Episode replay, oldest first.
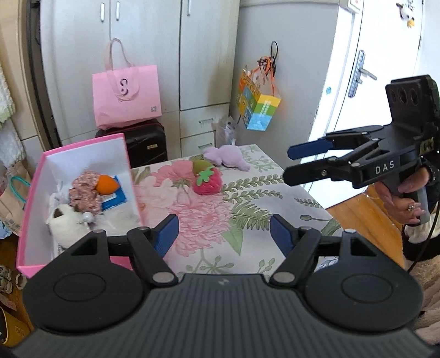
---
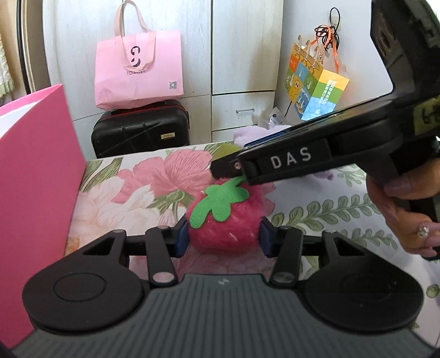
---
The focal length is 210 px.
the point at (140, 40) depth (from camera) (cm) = 57.1
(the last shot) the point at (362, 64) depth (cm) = 45.3
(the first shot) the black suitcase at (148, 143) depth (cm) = 89.3
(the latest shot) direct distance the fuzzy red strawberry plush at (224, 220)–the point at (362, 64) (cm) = 64.2
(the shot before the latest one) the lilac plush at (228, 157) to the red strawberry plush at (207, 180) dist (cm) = 11.1
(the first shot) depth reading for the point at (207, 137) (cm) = 137.4
